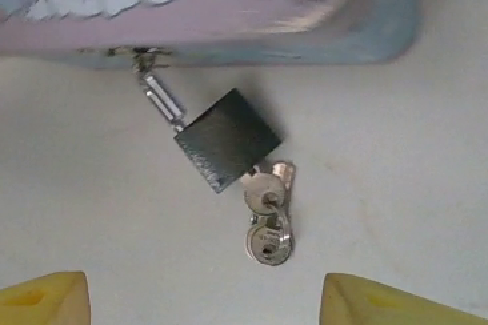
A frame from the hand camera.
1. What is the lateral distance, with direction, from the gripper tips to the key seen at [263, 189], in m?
It comes to 0.023 metres to the right.
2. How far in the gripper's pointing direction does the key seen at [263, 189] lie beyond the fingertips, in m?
0.101 metres ahead.
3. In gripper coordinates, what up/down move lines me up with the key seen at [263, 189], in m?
Go 0.047 metres down.
